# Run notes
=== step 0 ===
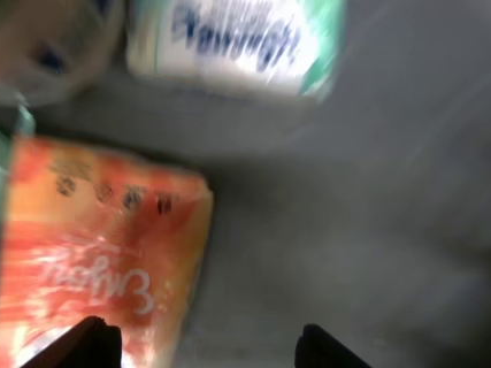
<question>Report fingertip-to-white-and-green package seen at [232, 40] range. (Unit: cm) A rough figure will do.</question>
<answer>Roughly 8 cm</answer>
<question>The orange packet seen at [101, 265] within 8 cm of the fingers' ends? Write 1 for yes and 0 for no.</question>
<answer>1</answer>
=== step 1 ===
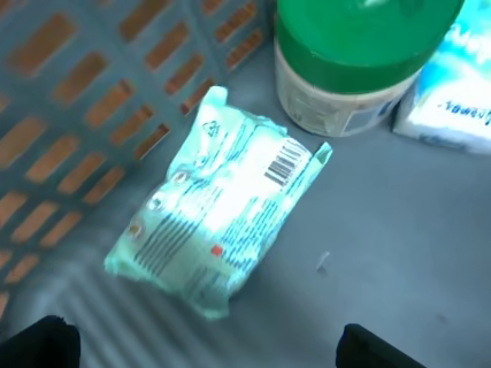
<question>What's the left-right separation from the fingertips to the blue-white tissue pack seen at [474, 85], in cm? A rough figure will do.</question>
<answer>Right 13 cm</answer>
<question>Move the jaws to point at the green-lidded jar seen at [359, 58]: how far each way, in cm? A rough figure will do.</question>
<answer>Right 6 cm, up 6 cm</answer>
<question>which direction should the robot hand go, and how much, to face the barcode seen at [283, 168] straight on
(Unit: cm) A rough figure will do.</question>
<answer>Right 4 cm, up 0 cm</answer>
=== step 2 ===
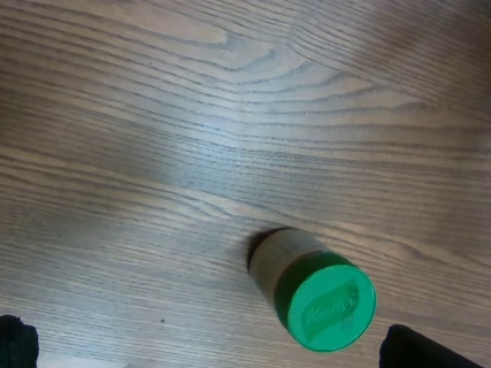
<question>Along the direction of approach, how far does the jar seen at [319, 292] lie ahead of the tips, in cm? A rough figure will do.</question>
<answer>Roughly 13 cm</answer>
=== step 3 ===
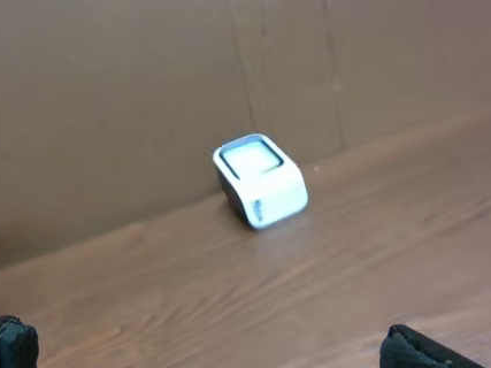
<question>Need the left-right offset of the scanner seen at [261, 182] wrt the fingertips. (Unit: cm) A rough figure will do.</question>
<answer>Right 7 cm</answer>
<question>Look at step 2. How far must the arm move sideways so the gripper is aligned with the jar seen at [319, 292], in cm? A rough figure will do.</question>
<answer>Right 8 cm</answer>
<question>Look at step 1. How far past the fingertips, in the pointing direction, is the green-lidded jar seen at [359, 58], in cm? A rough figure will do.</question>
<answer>Roughly 8 cm</answer>
